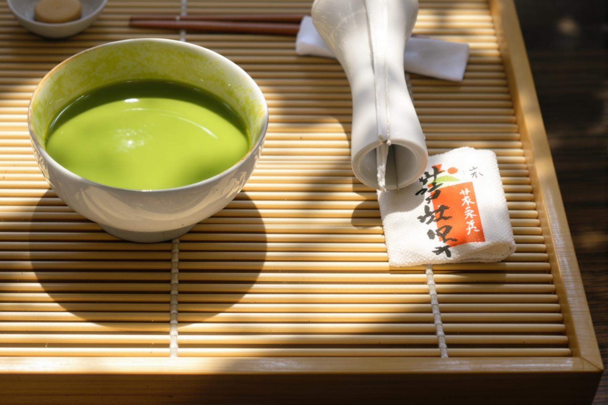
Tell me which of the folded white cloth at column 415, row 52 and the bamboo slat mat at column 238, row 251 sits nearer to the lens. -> The bamboo slat mat
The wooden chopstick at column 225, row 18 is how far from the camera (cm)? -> 80.6 centimetres
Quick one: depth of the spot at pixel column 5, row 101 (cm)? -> 75.2 centimetres
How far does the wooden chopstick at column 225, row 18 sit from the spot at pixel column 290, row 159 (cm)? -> 13.0 centimetres
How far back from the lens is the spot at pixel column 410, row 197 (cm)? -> 67.8 centimetres
